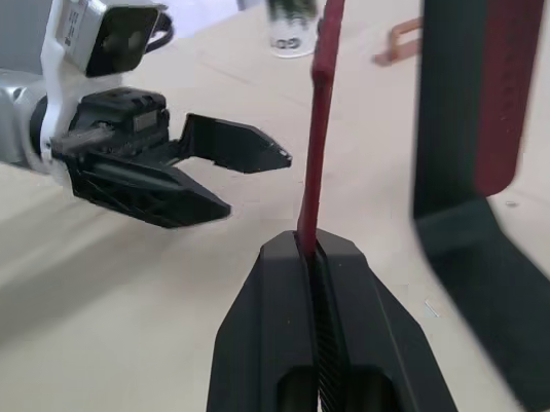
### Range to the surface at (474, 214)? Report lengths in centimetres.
24 cm

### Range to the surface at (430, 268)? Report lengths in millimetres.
244 mm

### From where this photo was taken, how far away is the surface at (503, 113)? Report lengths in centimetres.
18 cm

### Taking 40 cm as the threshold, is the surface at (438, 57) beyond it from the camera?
no

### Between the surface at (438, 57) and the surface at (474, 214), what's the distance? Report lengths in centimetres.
11 cm

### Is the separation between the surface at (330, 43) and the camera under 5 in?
yes

